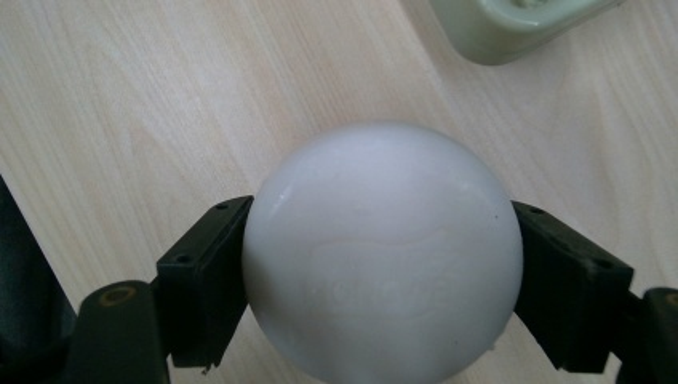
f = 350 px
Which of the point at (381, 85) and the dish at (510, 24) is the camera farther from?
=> The point at (381, 85)
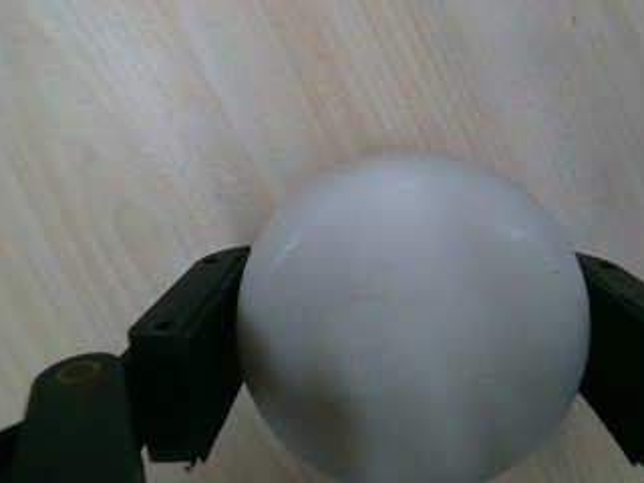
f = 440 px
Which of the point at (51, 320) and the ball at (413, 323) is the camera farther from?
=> The point at (51, 320)
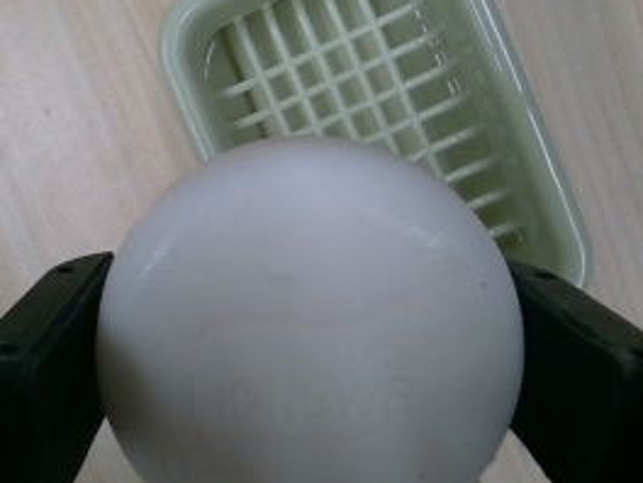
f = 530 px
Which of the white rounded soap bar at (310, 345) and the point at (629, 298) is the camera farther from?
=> The point at (629, 298)
